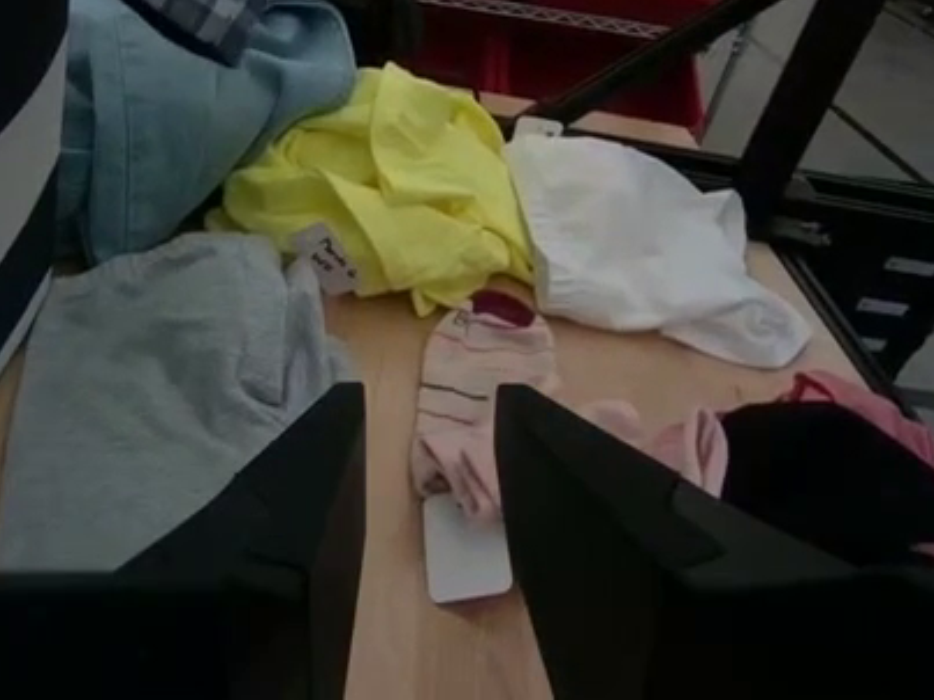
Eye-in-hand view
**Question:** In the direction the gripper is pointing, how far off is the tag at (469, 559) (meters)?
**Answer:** 0.171 m in the pointing direction.

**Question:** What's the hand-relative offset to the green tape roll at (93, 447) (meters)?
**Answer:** I can't answer that: there isn't a green tape roll in the photo.

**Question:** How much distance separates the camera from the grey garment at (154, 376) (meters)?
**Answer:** About 0.388 m from the camera.

